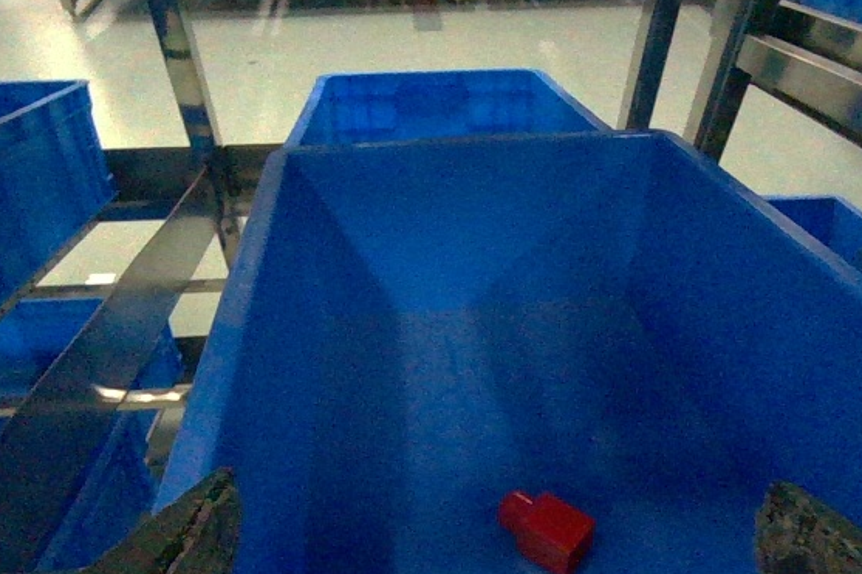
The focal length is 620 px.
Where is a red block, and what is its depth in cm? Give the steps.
Location: (551, 533)
Edge pixels: (502, 502), (584, 554)
Size in the image = sqrt((584 - 502)**2 + (554 - 502)**2) = 97 px
Real size ~ 5.9 cm
Distance = focal length * real size / size in the image = 620 * 5.9 / 97 = 37.7 cm
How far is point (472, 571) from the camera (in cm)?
39.3
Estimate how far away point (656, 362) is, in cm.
55.1
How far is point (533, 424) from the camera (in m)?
0.496
